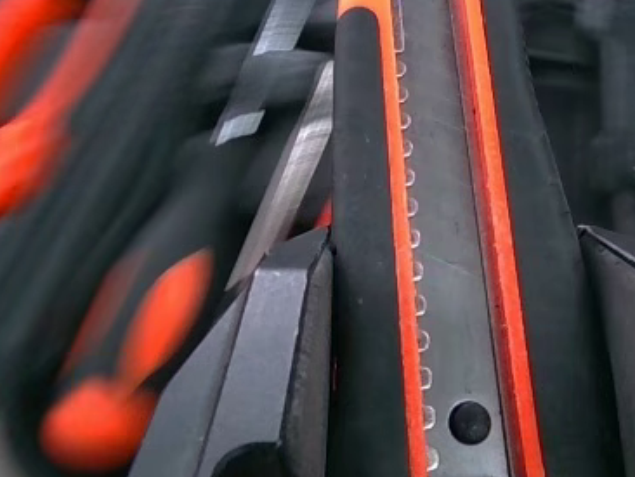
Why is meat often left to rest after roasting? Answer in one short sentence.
Resting helps the meat keep more of its juices when it is cut.
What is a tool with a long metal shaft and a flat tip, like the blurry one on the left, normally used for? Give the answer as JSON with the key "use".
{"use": "turning screws"}
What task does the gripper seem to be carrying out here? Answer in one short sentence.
It seems to be grasping or picking up a tool from among several others.
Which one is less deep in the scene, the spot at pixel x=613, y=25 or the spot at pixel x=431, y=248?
the spot at pixel x=431, y=248
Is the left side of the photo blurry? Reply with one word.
Yes
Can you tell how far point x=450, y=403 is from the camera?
80 millimetres
